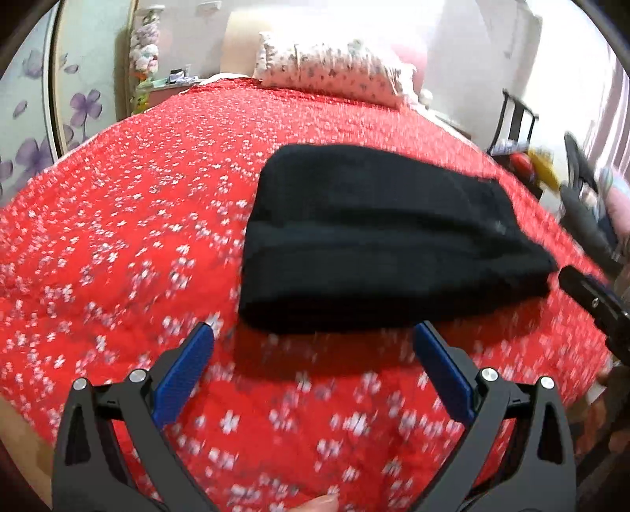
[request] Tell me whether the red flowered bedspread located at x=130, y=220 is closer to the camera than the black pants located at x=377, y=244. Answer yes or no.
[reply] No
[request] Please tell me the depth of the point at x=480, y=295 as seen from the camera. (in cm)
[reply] Approx. 13.2 cm
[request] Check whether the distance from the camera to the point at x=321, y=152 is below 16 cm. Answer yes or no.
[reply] No
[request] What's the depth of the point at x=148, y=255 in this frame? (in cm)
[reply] Approx. 14.7 cm
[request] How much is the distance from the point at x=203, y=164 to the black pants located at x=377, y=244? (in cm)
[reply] Approx. 27.3 cm
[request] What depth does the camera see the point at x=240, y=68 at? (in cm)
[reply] Approx. 124.7 cm
